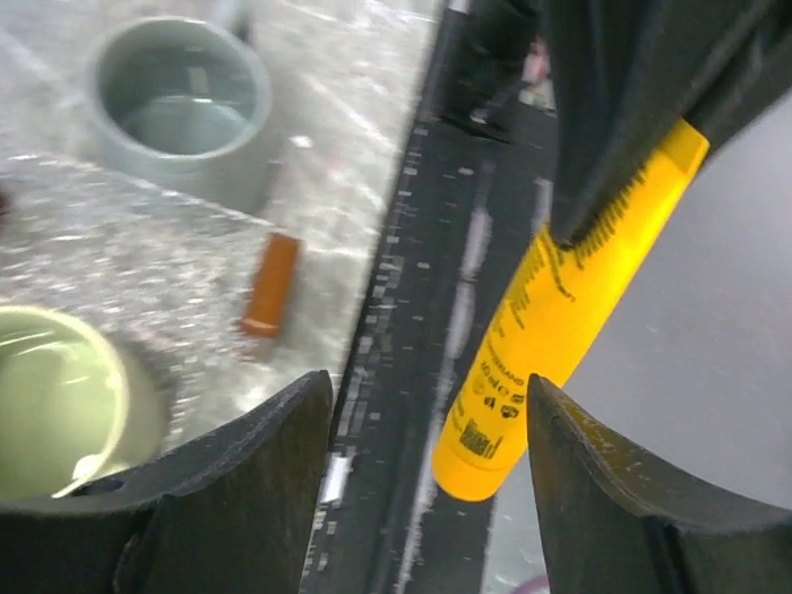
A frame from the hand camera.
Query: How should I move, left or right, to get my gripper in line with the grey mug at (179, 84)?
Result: Left for the grey mug at (179, 84).
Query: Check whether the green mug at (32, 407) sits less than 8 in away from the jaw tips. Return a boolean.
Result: False
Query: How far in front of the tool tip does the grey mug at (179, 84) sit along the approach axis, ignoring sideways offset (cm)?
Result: 26.0 cm.
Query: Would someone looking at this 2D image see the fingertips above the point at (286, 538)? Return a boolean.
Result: True.
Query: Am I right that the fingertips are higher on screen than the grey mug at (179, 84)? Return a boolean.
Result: False.
